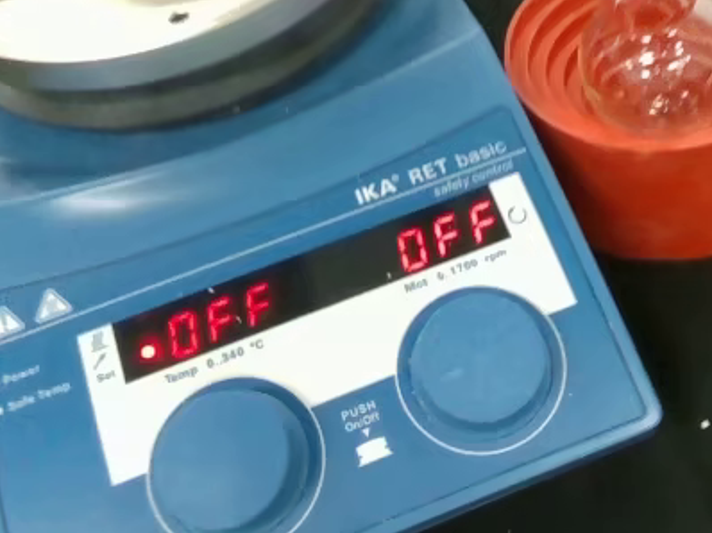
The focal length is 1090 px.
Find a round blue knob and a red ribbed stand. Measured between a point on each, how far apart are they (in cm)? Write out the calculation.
Round blue knob: pixel (231, 449), depth ≈ 25.1 cm
Red ribbed stand: pixel (702, 194), depth ≈ 30.5 cm
Gap in the image plane ≈ 13.2 cm
Depth gap = 30.5 − 25.1 = 5.4 cm
Straight-line distance = √(gap in the image plane² + depth gap²) = √(13.2² + 5.4²) = 14.3 cm
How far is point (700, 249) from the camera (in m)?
0.322
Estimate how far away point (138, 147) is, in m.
0.303
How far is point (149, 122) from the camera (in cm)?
30.5
